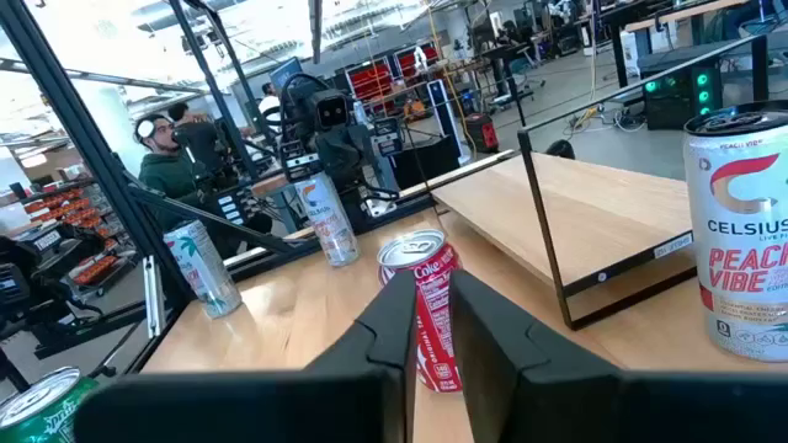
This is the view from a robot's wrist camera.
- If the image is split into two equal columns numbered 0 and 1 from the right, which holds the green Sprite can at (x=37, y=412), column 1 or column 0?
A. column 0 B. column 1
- B
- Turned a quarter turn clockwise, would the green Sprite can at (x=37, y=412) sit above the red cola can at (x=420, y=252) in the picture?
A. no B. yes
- B
